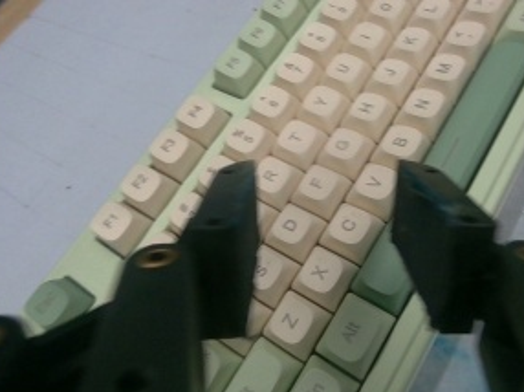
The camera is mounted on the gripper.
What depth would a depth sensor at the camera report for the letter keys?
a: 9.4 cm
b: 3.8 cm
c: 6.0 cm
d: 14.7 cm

d

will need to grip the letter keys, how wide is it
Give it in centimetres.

1.7 cm.

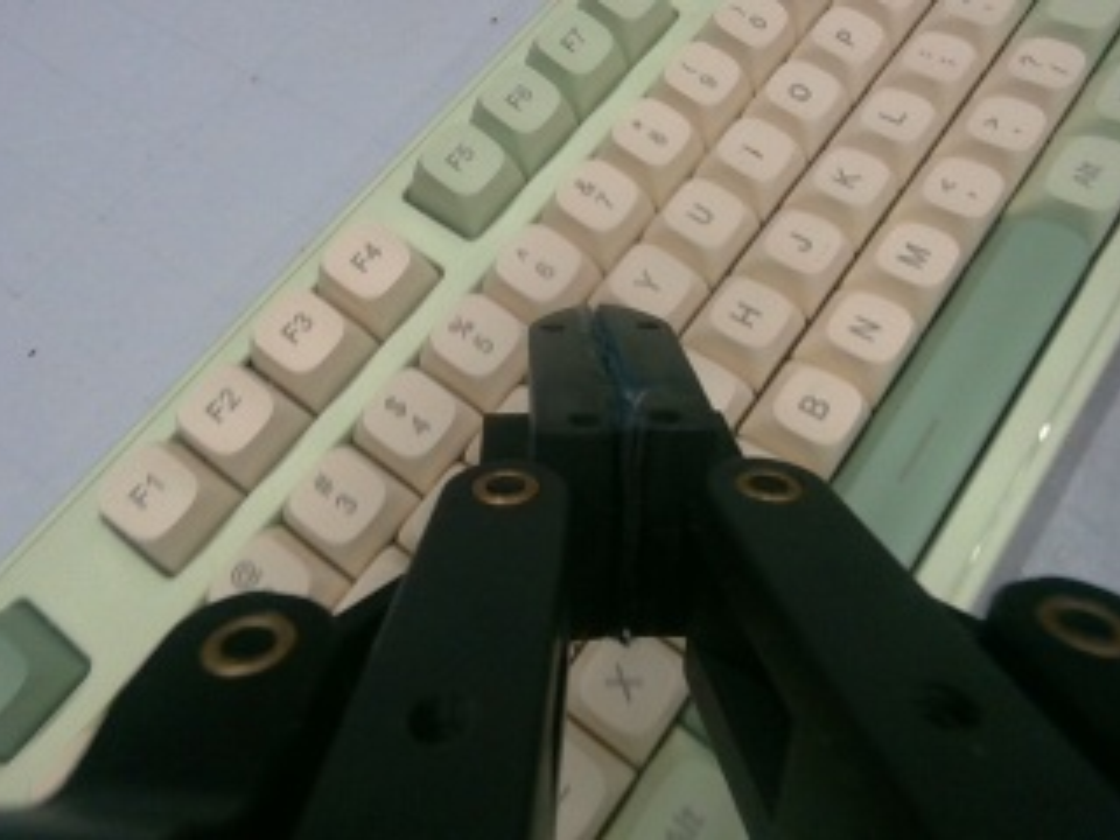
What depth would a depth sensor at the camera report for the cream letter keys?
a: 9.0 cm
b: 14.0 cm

b

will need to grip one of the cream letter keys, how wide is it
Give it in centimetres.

1.5 cm.

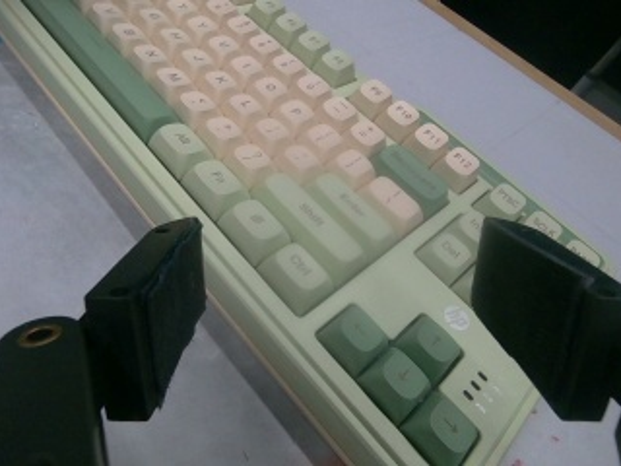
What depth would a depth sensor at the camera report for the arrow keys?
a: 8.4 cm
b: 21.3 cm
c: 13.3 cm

c

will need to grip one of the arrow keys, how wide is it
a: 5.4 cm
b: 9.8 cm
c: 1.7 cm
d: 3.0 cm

c

